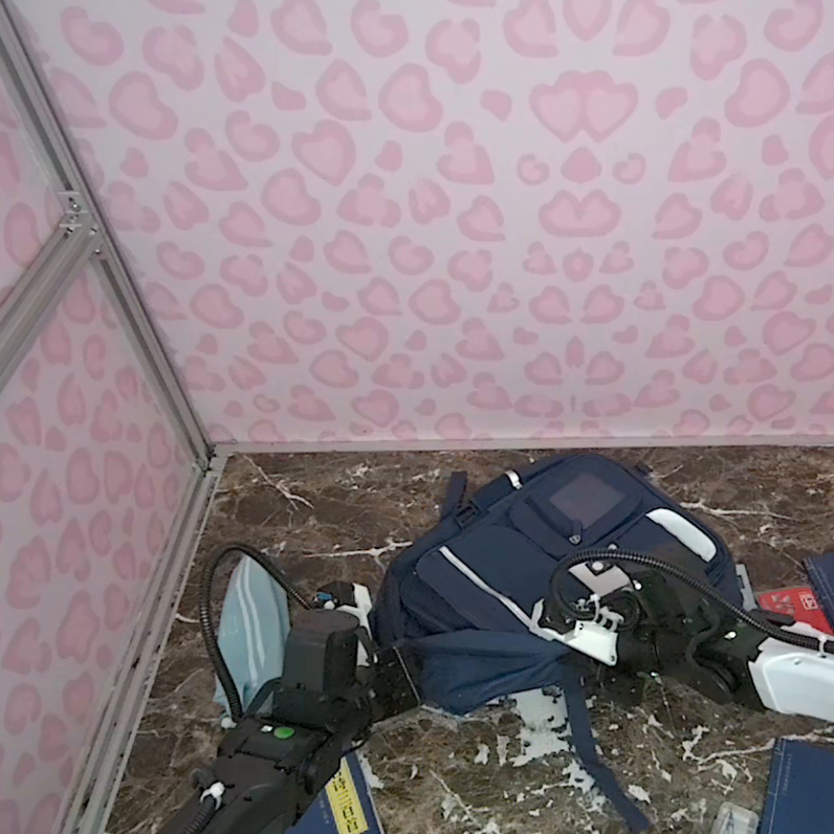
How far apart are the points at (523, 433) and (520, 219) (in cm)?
36.2
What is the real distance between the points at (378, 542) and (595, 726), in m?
0.405
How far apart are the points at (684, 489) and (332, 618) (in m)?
0.644
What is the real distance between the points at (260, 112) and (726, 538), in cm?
79.3
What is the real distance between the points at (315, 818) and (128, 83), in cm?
82.9
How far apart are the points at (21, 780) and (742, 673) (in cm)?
78.0
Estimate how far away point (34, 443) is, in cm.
88.5
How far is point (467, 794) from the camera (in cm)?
88.6
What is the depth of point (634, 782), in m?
0.891
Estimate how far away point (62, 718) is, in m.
0.935
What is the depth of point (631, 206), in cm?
98.1
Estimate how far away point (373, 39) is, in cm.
83.6
